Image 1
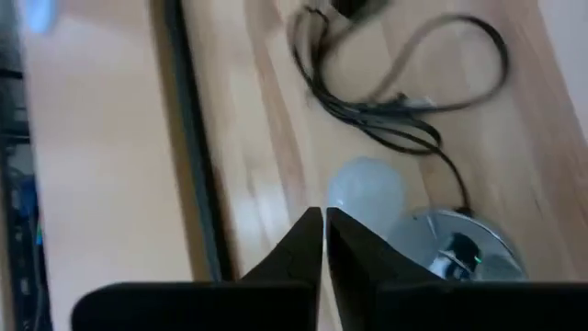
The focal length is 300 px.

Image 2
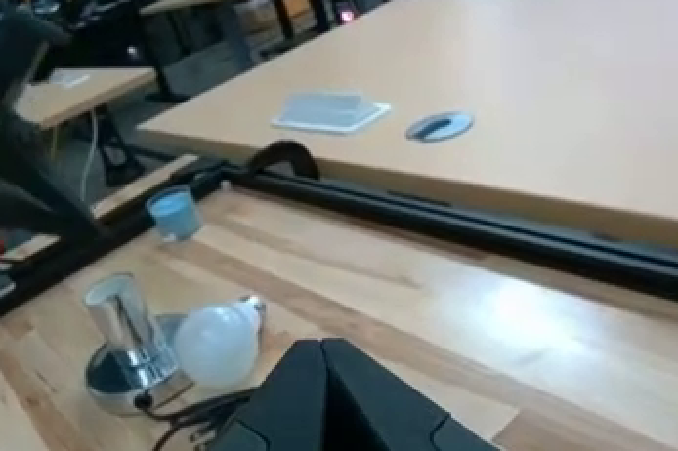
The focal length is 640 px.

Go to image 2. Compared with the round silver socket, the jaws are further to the right in the image.
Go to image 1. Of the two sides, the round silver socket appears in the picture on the right.
